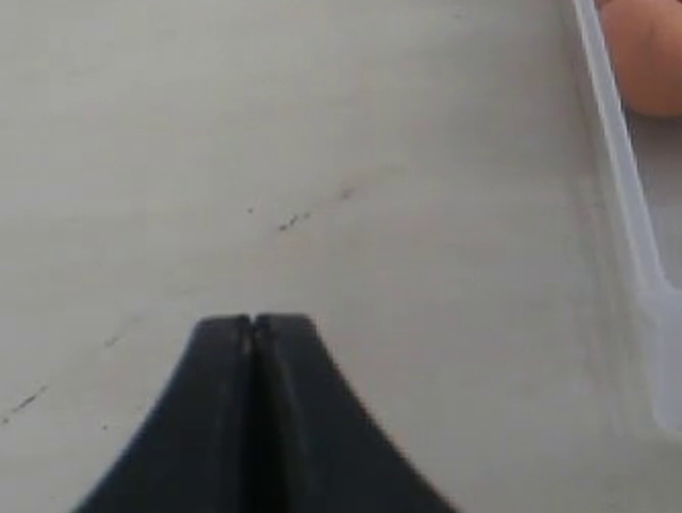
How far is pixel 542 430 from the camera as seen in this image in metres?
0.30

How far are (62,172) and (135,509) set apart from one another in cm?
34.8

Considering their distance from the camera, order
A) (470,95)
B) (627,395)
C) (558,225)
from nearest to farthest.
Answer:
(627,395)
(558,225)
(470,95)

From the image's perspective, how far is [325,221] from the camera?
14.71 inches

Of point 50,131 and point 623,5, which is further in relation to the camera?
point 50,131

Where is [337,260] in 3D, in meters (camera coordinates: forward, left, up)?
(0.358, 0.001, -0.001)

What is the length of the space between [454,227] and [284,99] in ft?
0.35

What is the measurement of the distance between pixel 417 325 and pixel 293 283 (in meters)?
0.05

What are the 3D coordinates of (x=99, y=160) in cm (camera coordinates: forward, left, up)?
(41.1, 10.1, 3.9)

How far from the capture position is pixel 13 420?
319 mm

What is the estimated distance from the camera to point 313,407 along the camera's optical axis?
97 millimetres

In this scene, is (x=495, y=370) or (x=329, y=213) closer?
(x=495, y=370)

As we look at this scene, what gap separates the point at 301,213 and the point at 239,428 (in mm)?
286

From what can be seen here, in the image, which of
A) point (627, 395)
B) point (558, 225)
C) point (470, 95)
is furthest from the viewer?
point (470, 95)

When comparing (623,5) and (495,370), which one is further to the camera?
(623,5)

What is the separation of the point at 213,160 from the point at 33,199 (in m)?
0.07

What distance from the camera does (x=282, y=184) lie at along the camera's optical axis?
39.0 centimetres

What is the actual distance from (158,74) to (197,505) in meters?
0.39

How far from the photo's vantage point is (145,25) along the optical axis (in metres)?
0.49

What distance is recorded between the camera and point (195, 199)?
0.39 m

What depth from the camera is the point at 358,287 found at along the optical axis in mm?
348

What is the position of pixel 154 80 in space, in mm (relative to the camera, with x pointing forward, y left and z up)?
(450, 85, 80)

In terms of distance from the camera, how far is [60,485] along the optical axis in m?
0.30
